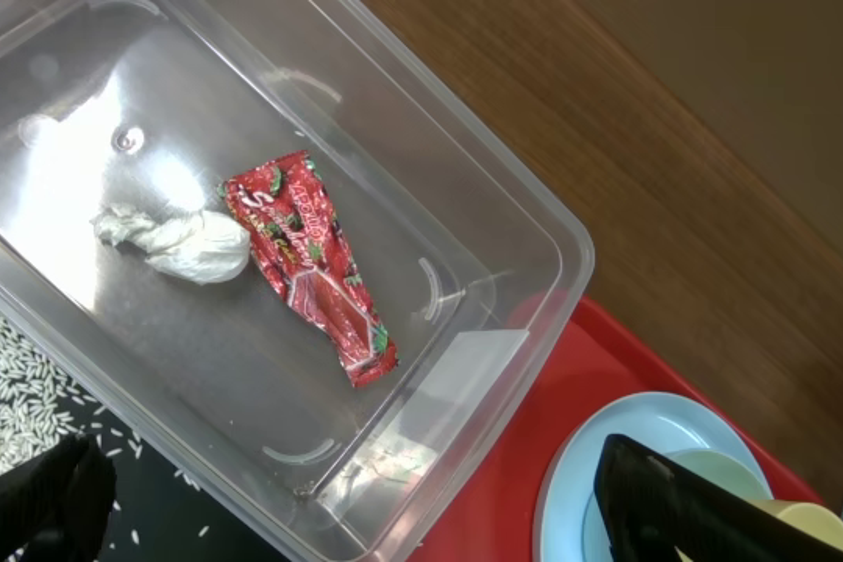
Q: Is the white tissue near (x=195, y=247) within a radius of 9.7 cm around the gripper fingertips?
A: Nope.
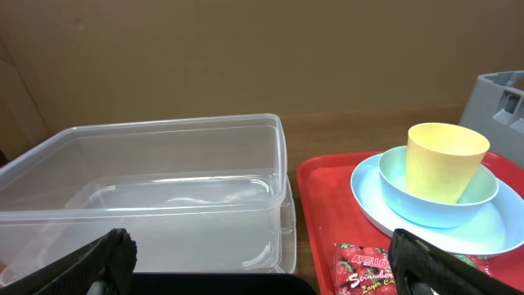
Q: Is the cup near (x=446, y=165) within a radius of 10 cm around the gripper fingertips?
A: Nope.
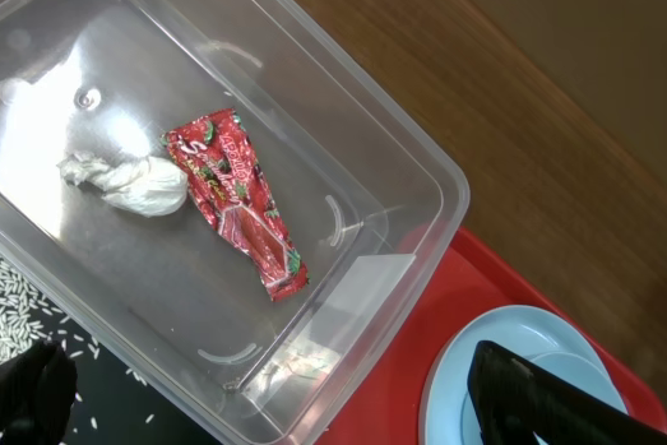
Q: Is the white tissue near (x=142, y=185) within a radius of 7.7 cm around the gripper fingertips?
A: Nope.
